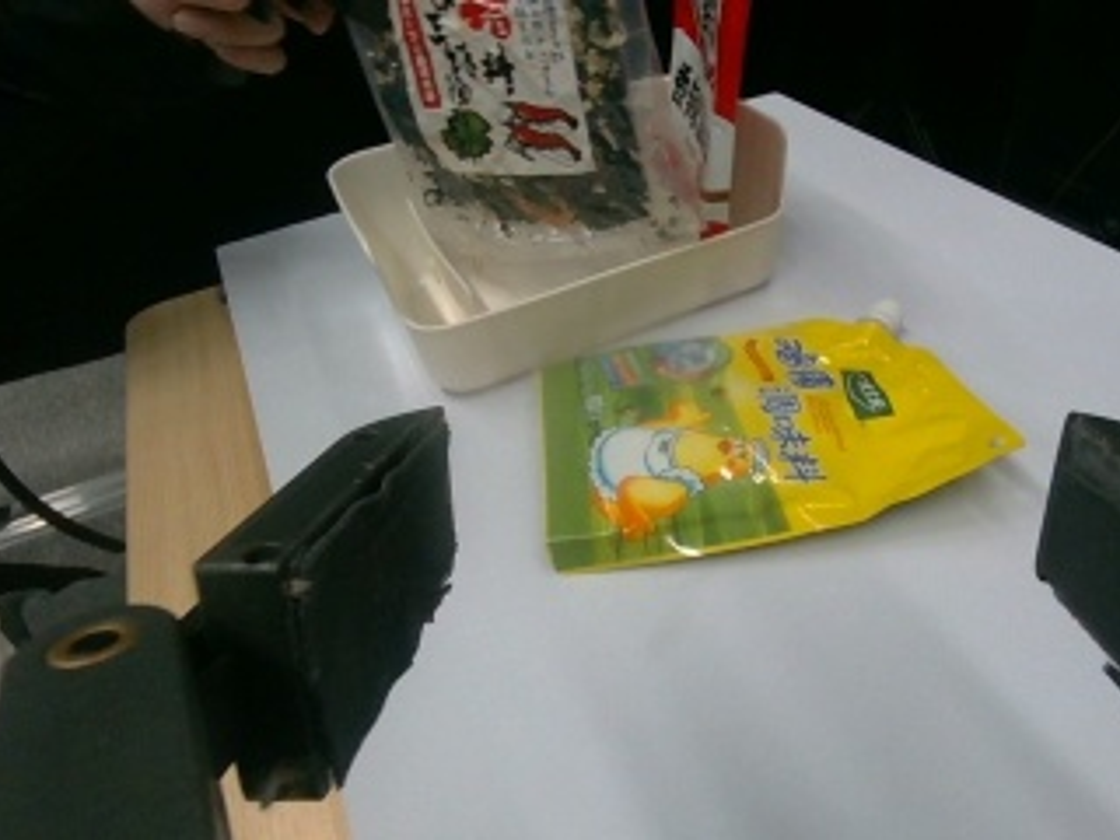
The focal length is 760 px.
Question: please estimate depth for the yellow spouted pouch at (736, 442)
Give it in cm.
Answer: The depth is 34 cm.

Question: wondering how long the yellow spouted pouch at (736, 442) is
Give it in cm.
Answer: Approximately 20 cm.

